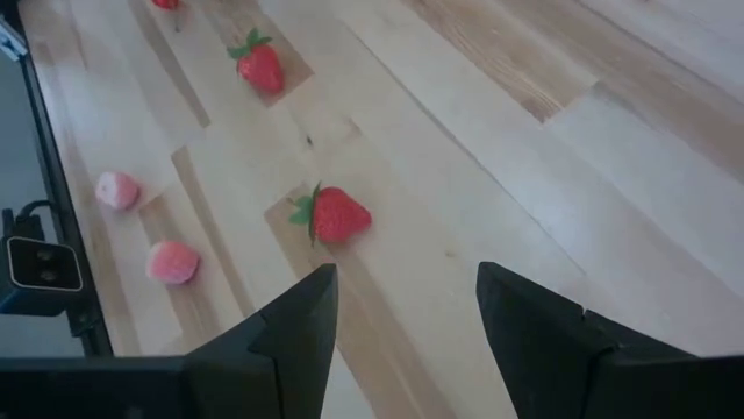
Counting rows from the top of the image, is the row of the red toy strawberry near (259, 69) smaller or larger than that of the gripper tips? Smaller.
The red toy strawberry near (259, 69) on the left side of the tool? Yes.
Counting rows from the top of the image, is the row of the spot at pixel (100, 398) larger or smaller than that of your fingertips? Larger.
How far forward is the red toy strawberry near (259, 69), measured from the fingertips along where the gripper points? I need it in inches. 8.1 inches.
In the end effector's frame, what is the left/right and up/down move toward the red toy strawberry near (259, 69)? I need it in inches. Left 3.8 inches, then up 2.2 inches.
